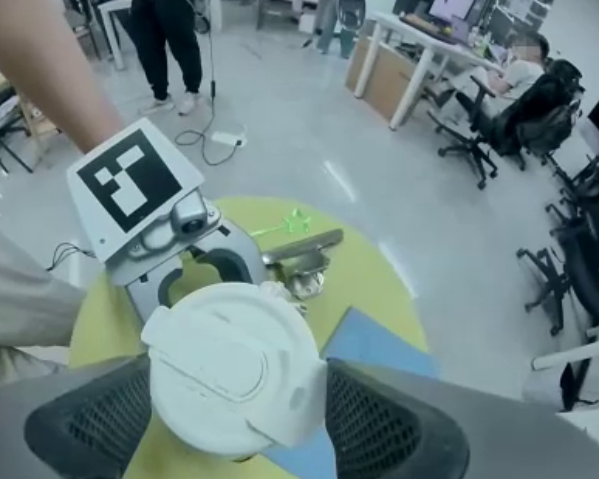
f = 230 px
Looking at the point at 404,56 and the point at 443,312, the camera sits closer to the point at 443,312.
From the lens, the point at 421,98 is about 92.9 inches away.
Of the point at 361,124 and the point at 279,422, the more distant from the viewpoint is the point at 361,124.
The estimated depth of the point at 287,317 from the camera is 4.3 inches.
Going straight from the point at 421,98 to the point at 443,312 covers 92.3 inches.
